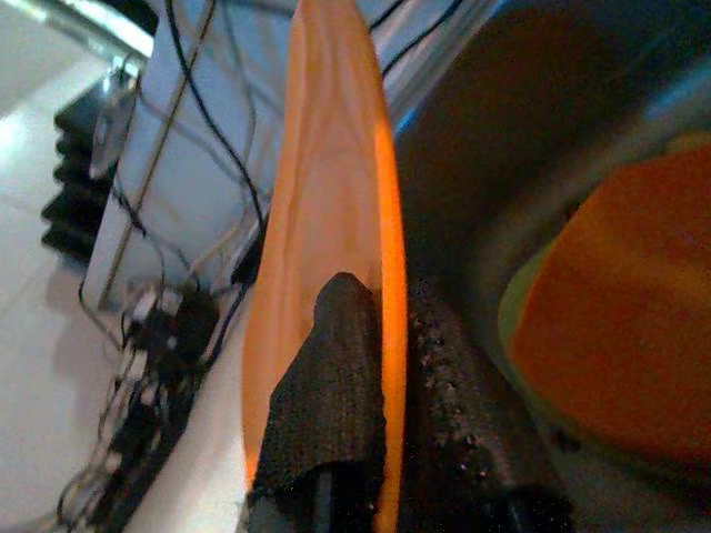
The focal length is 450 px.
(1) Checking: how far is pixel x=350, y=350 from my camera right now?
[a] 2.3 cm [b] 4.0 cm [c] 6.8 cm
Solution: c
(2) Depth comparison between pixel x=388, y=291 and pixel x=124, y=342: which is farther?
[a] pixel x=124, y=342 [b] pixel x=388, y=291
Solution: a
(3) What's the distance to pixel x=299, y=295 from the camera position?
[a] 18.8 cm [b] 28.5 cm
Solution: a
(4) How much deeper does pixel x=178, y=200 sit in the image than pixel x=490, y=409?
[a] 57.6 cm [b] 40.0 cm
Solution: a
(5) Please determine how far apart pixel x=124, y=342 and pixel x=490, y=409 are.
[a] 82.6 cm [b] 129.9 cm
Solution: a
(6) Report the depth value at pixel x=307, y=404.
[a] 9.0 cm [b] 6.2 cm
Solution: b
